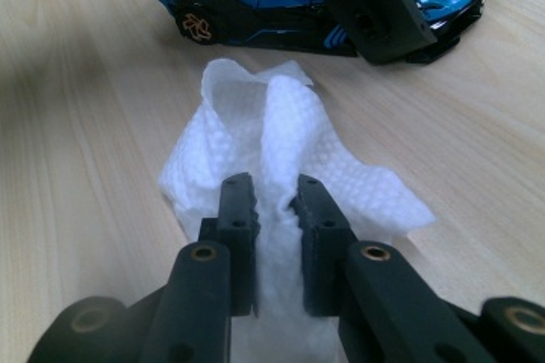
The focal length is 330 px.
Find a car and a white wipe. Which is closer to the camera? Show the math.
Car: at (383, 31), depth ~ 12.4 cm
White wipe: at (279, 145), depth ~ 9.5 cm
Comparison: 9.5 < 12.4
Answer: white wipe
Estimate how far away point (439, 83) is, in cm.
12.7
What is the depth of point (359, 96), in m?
0.134
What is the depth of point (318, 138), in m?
0.101
